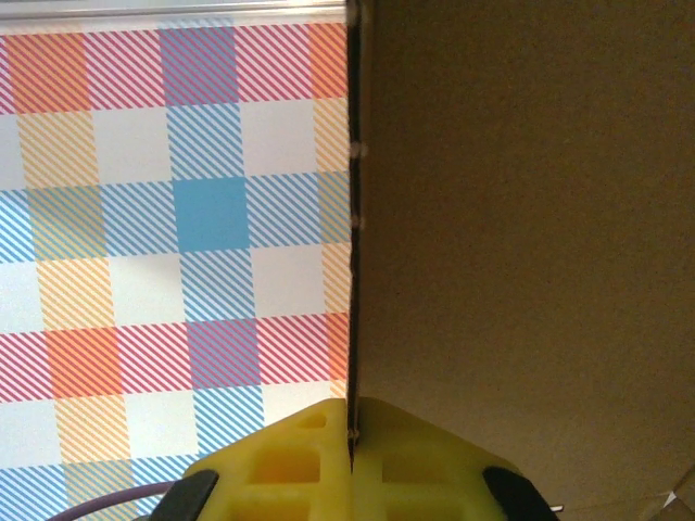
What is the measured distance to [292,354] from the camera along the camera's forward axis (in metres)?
0.540

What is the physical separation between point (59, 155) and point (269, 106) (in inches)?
10.17

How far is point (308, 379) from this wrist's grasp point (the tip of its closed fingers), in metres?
0.468

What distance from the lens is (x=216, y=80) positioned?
0.504 m

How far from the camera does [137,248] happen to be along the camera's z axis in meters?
0.520

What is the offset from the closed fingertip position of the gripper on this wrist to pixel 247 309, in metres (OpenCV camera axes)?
(-0.120, 0.025, 0.440)

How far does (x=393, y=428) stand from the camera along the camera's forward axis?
76 millimetres

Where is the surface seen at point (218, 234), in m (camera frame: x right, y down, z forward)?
(-0.151, -0.033, 0.522)

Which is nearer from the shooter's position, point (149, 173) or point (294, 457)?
point (294, 457)

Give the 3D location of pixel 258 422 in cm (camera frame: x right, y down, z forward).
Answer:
(-10.7, 20.7, 54.8)

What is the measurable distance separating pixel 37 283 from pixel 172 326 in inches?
6.74

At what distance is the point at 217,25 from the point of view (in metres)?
0.497

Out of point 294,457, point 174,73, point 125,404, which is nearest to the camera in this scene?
point 294,457

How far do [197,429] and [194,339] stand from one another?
119 mm

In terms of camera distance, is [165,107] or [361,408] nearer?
[361,408]

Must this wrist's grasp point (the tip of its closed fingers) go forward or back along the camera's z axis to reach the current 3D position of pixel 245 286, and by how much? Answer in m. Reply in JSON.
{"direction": "forward", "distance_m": 0.437}

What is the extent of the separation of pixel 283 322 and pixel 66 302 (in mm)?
269

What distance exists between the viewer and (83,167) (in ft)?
1.665

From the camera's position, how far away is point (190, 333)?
53.3 cm

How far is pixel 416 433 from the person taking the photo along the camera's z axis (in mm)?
74

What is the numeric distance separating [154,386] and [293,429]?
532mm

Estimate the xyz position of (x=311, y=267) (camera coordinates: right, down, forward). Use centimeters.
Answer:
(-3.9, 0.7, 53.0)

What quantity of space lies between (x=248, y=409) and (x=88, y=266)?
266 mm

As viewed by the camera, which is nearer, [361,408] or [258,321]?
[361,408]

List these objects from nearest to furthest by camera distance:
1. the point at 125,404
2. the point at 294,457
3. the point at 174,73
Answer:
the point at 294,457, the point at 174,73, the point at 125,404

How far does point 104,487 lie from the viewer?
1.804ft

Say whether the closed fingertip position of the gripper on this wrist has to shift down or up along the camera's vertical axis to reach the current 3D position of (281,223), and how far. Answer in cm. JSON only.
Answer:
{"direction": "up", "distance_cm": 8.3}
